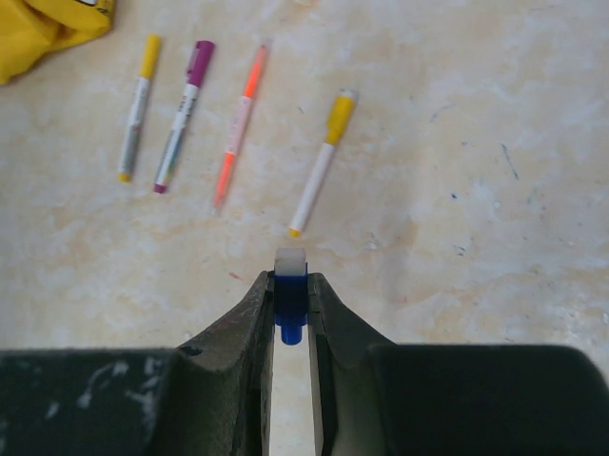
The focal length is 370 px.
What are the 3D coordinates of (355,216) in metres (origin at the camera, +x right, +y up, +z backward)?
(0.036, 0.011, -0.266)

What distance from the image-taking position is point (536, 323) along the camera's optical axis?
0.712 feet

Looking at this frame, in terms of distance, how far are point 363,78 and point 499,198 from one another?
0.419 ft

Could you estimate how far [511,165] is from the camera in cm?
23.1

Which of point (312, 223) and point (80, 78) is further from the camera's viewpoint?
point (80, 78)

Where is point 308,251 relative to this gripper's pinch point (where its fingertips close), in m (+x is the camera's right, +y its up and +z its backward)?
(0.007, 0.005, -0.128)

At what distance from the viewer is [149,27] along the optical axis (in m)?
0.365

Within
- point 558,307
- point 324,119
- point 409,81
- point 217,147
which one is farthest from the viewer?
point 217,147

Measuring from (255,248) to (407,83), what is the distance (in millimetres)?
165

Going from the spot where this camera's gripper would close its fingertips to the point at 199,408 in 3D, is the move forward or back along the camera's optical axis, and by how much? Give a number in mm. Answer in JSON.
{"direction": "back", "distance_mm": 107}

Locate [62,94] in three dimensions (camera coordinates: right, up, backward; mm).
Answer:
(-266, 150, -405)

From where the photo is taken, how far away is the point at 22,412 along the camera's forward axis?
0.030 metres

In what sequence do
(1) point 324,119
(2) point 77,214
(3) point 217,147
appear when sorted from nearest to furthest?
(1) point 324,119, (3) point 217,147, (2) point 77,214

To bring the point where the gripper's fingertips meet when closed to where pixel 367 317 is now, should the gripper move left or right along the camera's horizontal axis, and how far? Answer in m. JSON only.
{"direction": "right", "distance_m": 0.047}

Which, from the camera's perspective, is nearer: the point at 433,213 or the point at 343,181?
the point at 433,213

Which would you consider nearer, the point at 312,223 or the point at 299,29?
the point at 312,223

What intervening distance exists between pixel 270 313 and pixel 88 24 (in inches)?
15.63

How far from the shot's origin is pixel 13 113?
43.6 centimetres

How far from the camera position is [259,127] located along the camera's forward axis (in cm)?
30.4

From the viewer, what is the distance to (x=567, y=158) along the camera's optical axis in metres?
0.220

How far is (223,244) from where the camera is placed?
1.002 feet

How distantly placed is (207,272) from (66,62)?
306mm

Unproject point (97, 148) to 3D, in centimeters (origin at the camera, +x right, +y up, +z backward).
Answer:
(-21.0, 8.4, -37.5)

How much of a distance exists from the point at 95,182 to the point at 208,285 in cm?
17.3

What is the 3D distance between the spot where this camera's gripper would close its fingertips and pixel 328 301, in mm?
39

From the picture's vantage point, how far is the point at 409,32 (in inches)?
10.41

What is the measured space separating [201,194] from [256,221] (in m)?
0.061
